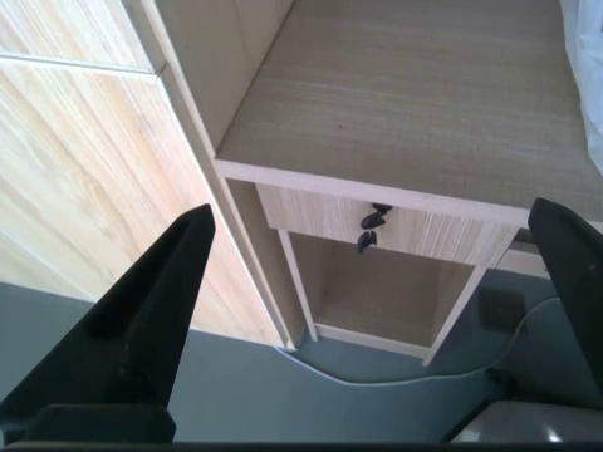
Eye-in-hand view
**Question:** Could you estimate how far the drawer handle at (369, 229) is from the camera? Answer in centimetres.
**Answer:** About 44.3 cm

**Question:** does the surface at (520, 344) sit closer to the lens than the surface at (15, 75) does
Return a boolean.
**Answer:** False

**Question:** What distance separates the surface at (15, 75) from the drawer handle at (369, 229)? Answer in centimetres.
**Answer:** About 35.8 cm

